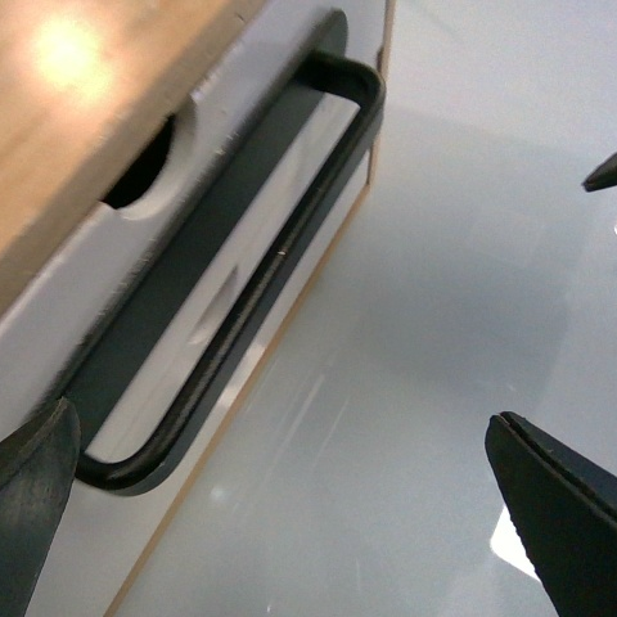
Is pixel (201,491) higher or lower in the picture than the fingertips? lower
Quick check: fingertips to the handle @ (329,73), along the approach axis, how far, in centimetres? approx. 12.4 centimeters
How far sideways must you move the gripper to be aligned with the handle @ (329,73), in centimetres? right by 2.5 centimeters
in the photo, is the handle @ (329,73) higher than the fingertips yes
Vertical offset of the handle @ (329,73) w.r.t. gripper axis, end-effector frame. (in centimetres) up by 5.3 centimeters
